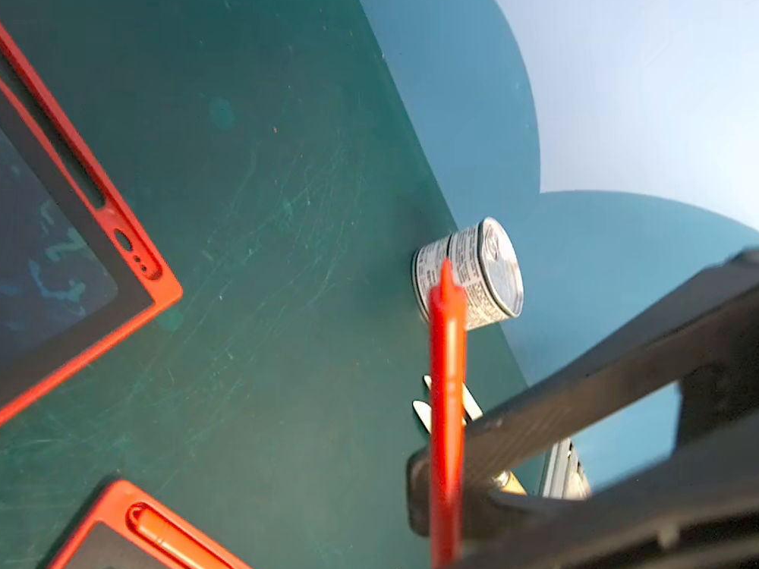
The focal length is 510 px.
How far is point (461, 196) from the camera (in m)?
0.51
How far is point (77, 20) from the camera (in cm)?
20.2
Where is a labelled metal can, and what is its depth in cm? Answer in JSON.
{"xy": [477, 249], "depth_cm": 35.8}
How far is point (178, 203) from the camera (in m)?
0.22
